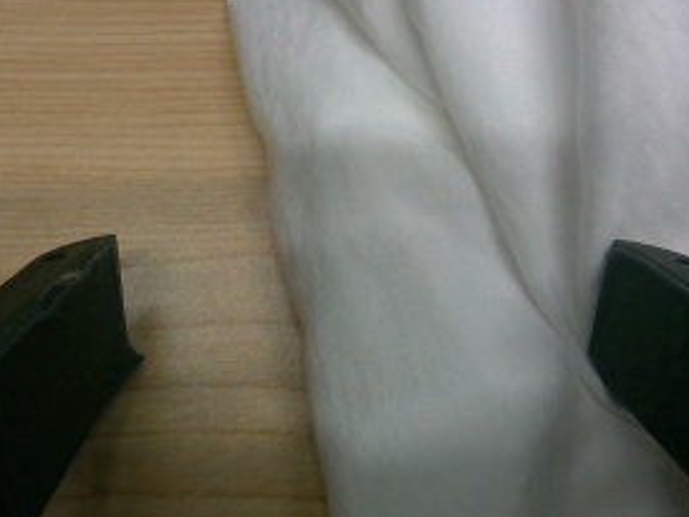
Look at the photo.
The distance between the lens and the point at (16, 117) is 129mm.
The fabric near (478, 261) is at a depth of 98mm.
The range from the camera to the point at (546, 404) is 93mm.
